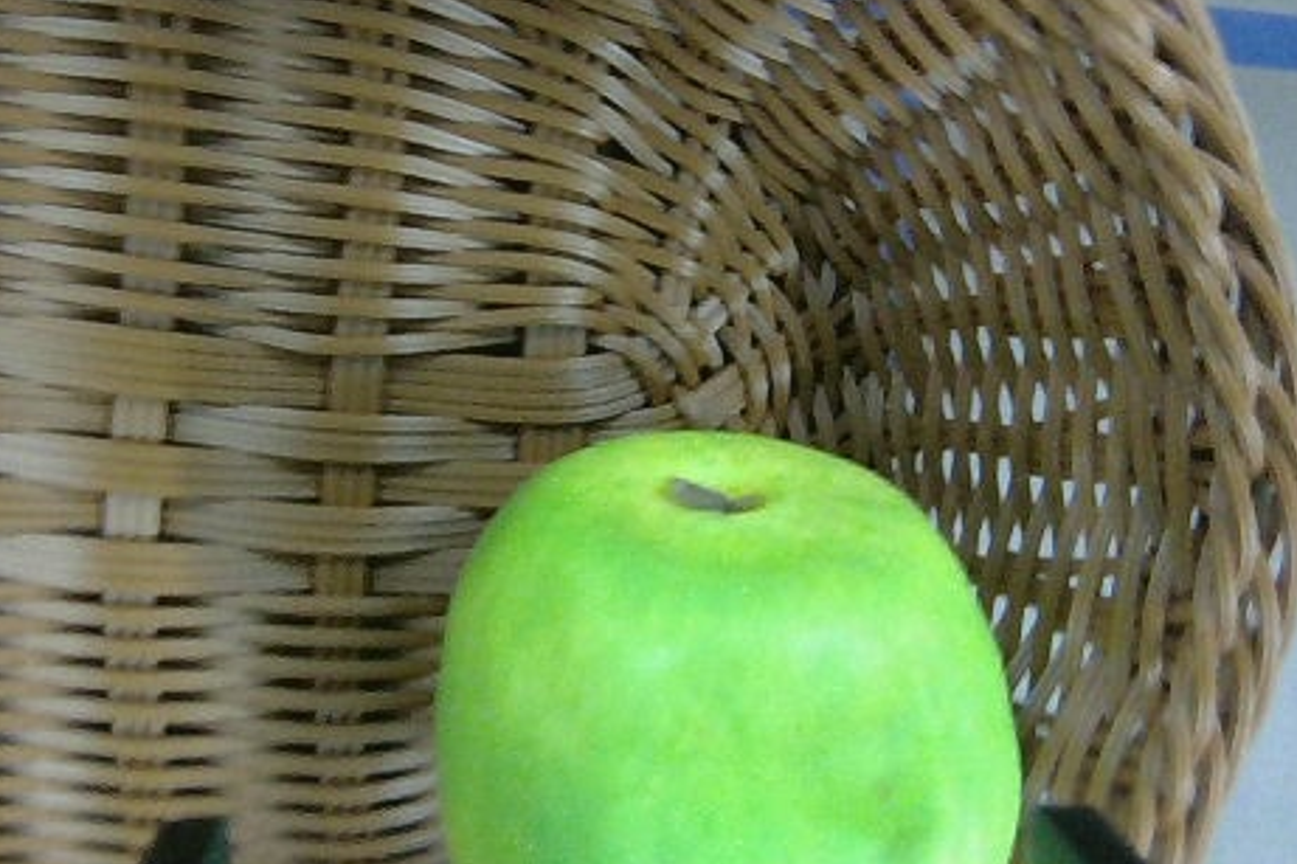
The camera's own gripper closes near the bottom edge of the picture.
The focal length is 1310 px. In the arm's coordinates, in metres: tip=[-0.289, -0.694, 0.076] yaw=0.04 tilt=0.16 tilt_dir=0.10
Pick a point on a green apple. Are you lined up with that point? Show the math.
Green apple: at (727, 738)
Going straight down, the gripper lands at: (618, 839)
Offset right in the picture ≈ 0.014 m
Offset up in the picture ≈ 0.013 m
Picture right, in the arm's axes = (cos(yaw), sin(yaw)) = (cos(0.04), sin(0.04)) = (0.999, 0.040)
Picture up, in the arm's axes = (-sin(yaw), cos(yaw)) = (-0.040, 0.999)
Move = offset right * picture right + offset up * picture up = 0.014 * (0.999, 0.040) + 0.013 * (-0.040, 0.999) = (0.013, 0.014) m
New position = tip + move = (-0.289, -0.694) + (0.013, 0.014) = (-0.276, -0.680) m
Length of the move = sqrt(0.013^2 + 0.014^2) = 0.019 m
Lined up (within 0.02 m)? 0.019 < 0.02, so yes
